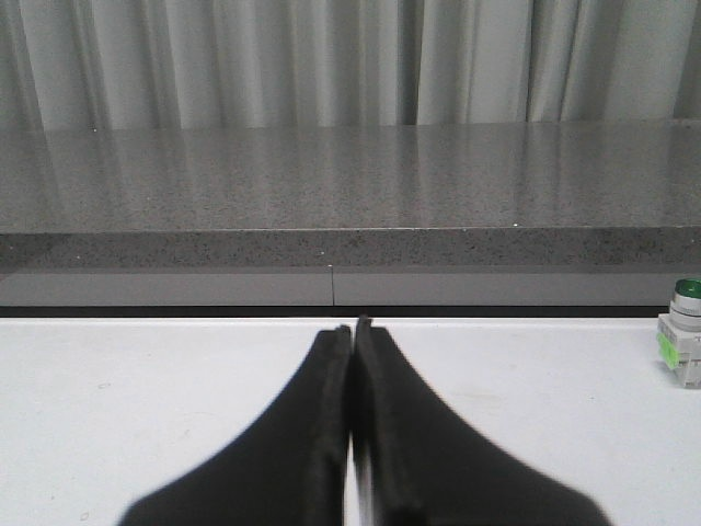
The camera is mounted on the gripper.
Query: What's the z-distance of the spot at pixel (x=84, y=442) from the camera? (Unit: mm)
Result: around 398 millimeters
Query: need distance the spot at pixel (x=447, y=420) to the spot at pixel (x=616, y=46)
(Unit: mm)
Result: around 1182 millimeters
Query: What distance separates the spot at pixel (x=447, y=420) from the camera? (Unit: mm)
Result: around 81 millimeters
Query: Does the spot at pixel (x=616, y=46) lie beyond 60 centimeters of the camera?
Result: yes
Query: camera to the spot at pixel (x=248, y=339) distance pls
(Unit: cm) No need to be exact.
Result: around 52 centimeters
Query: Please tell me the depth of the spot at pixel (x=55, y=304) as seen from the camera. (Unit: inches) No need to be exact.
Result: around 23 inches
